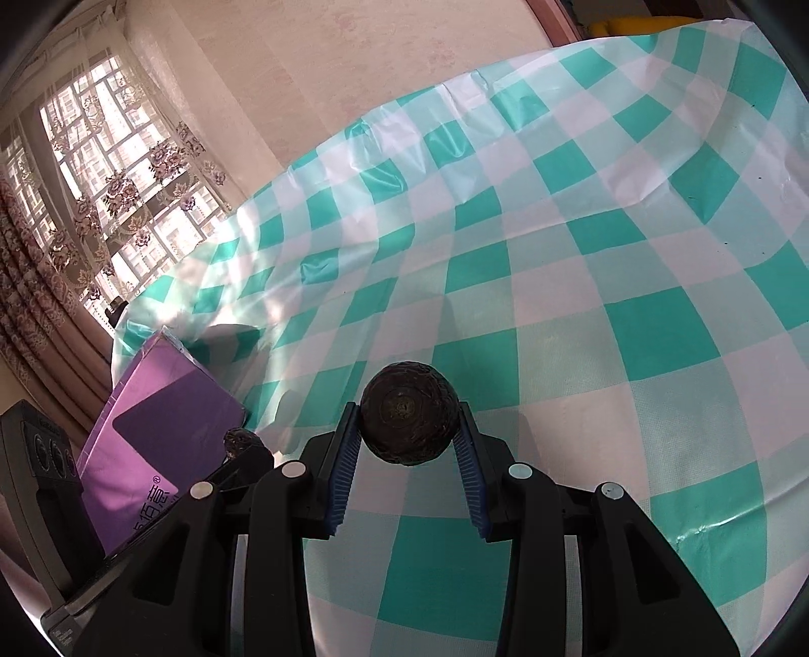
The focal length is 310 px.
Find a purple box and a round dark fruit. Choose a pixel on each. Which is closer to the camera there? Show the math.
Purple box: pixel (158, 432), depth ≈ 18.9 cm
Round dark fruit: pixel (408, 407), depth ≈ 10.9 cm
Compare the depths: 10.9 < 18.9
Closer to the camera: round dark fruit
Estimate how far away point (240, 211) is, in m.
0.502
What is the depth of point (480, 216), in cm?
31.2
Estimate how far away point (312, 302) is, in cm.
38.5
